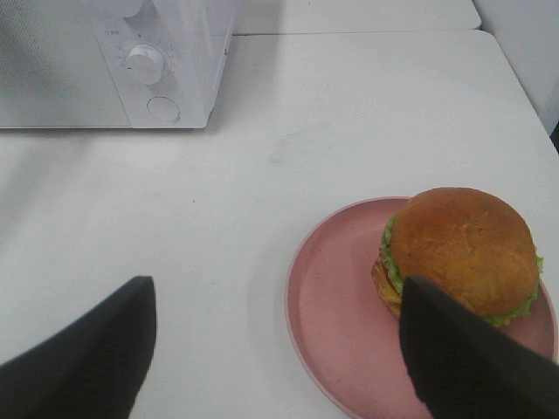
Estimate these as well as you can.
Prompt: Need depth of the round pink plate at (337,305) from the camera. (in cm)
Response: I'd estimate 37.6 centimeters.

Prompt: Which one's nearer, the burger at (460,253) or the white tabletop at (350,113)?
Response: The burger is nearer.

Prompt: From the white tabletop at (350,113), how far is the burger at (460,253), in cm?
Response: Estimated: 30.7 centimeters.

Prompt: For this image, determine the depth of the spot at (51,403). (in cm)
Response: The depth is 6.4 centimeters.

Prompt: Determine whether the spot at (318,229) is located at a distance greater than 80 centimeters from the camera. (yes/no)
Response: No.

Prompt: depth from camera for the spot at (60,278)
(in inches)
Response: I'd estimate 16.3 inches.

